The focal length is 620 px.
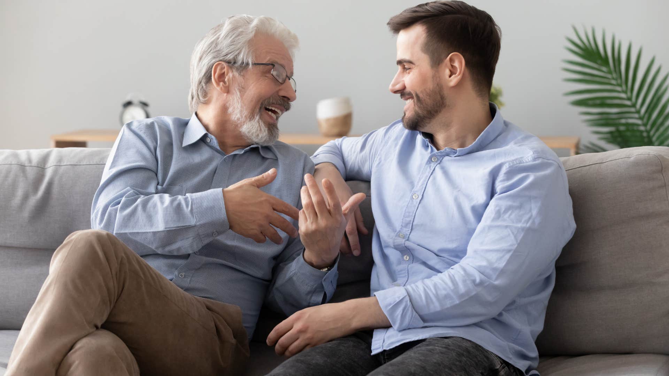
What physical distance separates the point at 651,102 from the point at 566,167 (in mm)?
1766

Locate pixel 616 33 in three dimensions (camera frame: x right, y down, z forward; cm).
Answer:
(154, -84, 338)

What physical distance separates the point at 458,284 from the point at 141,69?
3.23 m

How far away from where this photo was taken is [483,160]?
1.49 metres

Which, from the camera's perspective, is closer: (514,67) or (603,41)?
(603,41)

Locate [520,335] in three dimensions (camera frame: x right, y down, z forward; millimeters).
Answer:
(420, 333, 1396)

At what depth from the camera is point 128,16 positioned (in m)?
3.96

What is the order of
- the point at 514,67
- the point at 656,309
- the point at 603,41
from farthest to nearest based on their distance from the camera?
the point at 514,67 > the point at 603,41 > the point at 656,309

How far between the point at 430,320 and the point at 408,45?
2.37 feet

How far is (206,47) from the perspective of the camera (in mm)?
1874

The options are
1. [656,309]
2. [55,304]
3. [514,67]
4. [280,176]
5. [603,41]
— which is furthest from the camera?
[514,67]

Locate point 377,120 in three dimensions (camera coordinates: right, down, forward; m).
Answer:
(0.26, -0.41, 3.79)

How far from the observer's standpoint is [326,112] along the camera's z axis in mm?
3438

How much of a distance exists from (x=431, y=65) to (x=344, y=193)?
0.41m

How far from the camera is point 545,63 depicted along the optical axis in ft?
11.5

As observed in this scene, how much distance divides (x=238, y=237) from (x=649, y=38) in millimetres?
2759

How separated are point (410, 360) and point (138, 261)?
599mm

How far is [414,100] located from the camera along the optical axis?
161 cm

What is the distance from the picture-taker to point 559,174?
1.41m

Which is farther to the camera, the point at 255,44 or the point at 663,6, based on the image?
the point at 663,6

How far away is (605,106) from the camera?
305 centimetres

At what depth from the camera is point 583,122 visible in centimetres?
340

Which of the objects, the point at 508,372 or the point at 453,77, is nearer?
the point at 508,372
